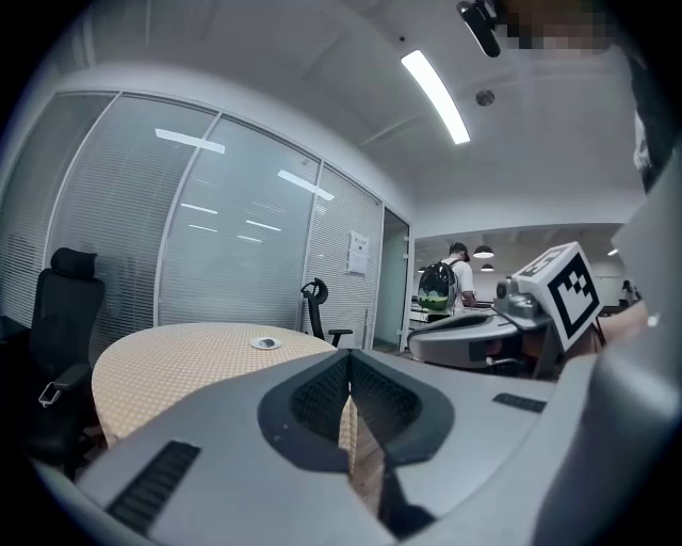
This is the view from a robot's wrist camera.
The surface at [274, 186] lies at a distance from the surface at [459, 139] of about 6.9 feet.
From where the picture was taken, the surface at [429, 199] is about 8.9 feet away.
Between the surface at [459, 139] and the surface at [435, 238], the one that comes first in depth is the surface at [459, 139].
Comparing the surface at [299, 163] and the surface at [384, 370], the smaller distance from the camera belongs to the surface at [384, 370].
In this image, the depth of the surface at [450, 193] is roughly 8.0 feet.
